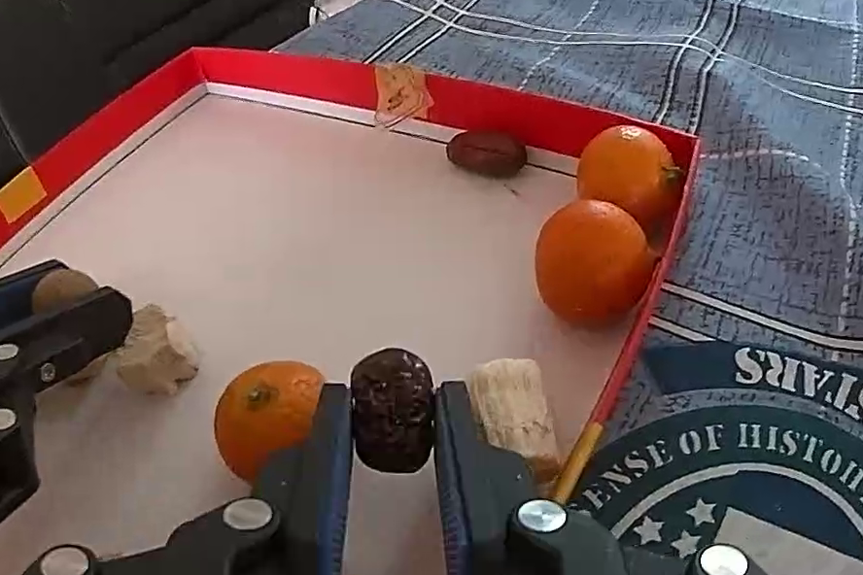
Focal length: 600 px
Horizontally, relative to the orange at pixel 597,258, is the tray at pixel 284,202 left or right in the picture?
Left.

For the orange at pixel 597,258 to end up at the dark oblong fruit at pixel 392,382, does it shift right or left?
Left.

If someone slid the tray at pixel 284,202 over to the dark oblong fruit at pixel 392,382, would it travel up or down in the frame?
Down.

is the dark oblong fruit at pixel 392,382 too wide for a gripper opening of 4 centimeters?
Nope.

